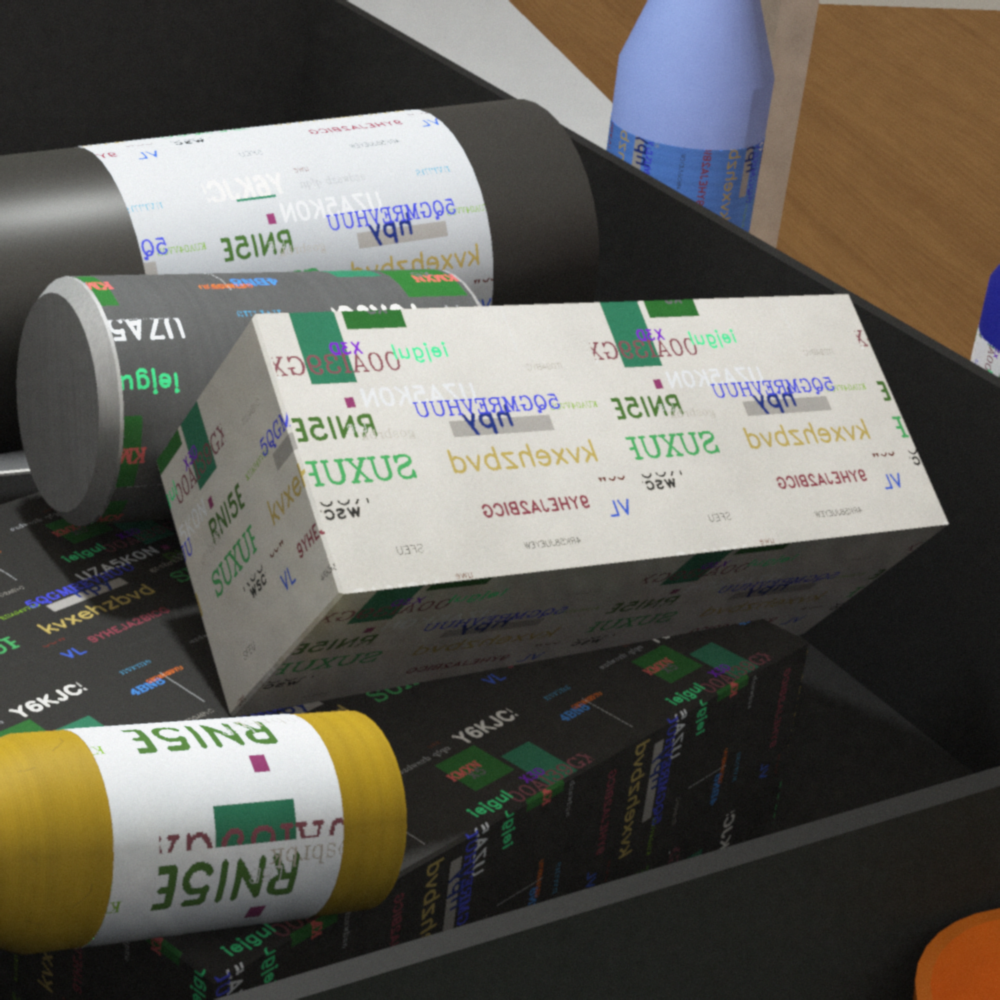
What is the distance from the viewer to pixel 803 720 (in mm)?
657

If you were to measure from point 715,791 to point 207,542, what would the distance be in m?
0.155

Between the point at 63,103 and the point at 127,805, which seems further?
the point at 63,103

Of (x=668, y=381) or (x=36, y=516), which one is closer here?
(x=668, y=381)

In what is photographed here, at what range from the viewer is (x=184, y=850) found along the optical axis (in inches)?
15.97

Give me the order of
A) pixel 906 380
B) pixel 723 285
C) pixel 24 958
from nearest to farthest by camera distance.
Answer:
pixel 24 958
pixel 906 380
pixel 723 285

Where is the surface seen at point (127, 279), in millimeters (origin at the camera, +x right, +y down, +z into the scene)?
(-98, -58, 559)

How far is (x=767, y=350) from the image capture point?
561 millimetres

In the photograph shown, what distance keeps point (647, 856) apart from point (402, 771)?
8.5cm

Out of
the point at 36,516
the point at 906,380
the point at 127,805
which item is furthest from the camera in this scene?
the point at 906,380

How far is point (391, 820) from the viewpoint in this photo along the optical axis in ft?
1.418

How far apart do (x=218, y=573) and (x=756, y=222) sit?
3.033 metres

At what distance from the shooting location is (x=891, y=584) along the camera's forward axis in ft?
2.165

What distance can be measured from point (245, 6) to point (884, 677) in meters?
0.436

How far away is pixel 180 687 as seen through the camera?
0.524 meters

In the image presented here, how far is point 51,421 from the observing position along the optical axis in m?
0.564

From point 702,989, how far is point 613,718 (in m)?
0.137

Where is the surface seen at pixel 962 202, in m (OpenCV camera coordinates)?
(0.909, -0.585, 4.175)

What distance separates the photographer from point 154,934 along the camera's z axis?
1.359 feet

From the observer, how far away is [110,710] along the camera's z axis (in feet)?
1.681

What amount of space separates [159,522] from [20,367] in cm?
5.8

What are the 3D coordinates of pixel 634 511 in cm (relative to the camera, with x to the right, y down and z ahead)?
(3.2, 0.3, 51.2)

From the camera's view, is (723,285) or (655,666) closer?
(655,666)
